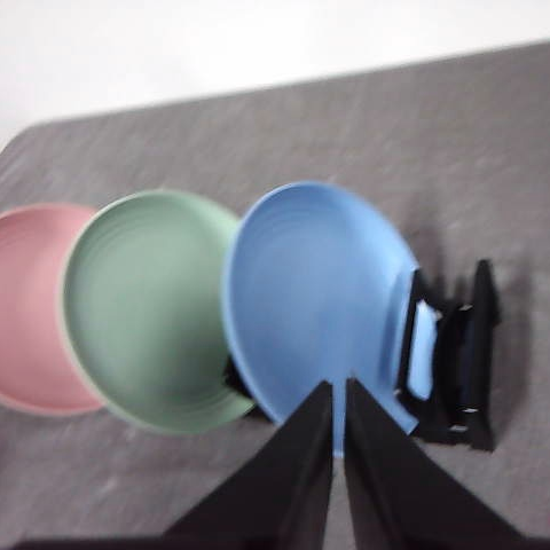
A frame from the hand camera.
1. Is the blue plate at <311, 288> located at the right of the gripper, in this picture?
Nope
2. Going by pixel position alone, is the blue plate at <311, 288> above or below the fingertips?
Above
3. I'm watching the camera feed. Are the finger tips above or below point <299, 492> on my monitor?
Above
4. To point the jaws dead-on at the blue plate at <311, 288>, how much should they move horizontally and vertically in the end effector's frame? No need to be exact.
0.02 m left; 0.08 m down
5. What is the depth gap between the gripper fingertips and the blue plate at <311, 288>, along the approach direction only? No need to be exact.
0.25 m
